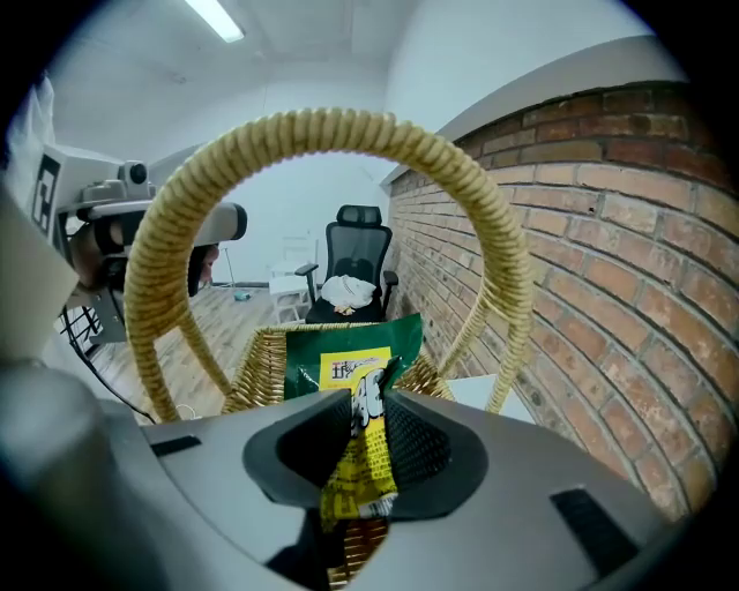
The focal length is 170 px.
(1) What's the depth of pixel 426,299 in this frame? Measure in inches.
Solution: 35.8in
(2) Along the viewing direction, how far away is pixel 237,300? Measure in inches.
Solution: 79.8in
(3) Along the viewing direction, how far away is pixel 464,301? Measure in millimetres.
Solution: 592mm
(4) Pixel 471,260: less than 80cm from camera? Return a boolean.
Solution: True
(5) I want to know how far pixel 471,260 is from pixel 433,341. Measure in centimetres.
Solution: 42.4cm
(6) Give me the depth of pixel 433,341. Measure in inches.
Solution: 32.0in
